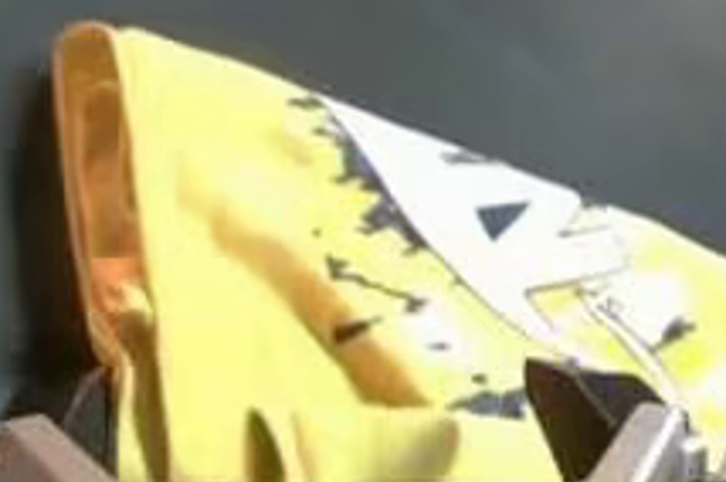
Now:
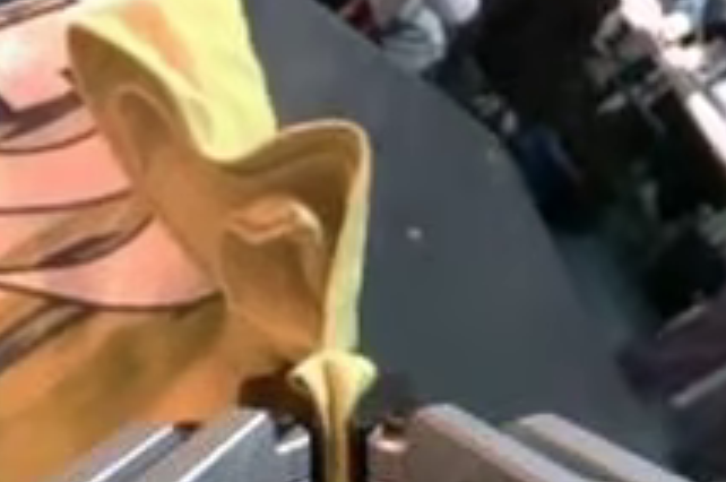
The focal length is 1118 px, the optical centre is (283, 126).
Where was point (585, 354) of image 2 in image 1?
out of view
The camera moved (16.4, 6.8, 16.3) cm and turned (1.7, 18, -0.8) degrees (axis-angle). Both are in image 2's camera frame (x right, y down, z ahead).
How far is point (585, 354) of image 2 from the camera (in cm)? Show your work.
Same point in image 1: out of view, so can't triangulate
Depth by eye ≈ 75.5 cm
